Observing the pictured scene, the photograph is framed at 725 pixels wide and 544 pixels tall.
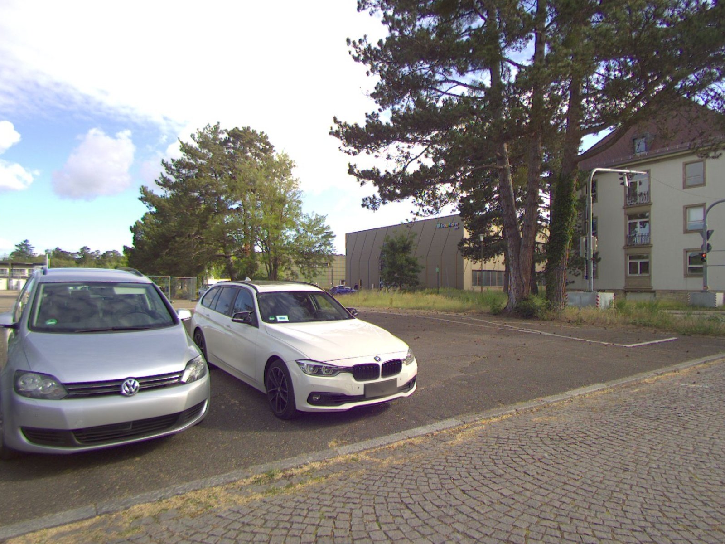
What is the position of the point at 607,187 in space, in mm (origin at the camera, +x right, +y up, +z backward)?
(22835, 7559, -42514)

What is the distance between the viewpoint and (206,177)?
1810 inches

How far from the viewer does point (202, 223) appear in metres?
47.2

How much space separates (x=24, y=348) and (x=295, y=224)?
41.0 metres

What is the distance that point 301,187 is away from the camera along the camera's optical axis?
48142 mm

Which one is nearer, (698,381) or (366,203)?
(698,381)

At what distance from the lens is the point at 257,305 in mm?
5993

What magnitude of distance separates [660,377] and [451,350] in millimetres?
3528

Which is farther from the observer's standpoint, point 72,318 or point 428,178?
point 428,178

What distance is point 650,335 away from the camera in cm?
1187

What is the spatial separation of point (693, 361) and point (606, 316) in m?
6.51

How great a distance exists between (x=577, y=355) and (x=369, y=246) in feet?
210

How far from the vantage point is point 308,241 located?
42.1 m

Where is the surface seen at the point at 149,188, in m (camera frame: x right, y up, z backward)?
(-21.81, 8.21, -45.00)

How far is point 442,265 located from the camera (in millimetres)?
59774

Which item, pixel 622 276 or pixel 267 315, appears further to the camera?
pixel 622 276

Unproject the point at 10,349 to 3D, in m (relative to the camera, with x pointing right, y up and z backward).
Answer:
(-3.01, -0.64, -3.72)

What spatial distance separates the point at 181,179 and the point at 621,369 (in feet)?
160

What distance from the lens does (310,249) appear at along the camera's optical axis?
149 feet

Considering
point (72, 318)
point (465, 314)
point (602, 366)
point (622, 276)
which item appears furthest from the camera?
point (622, 276)

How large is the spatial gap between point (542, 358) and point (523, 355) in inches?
14.2

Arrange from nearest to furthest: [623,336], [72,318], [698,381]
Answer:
1. [72,318]
2. [698,381]
3. [623,336]

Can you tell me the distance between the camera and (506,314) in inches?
663
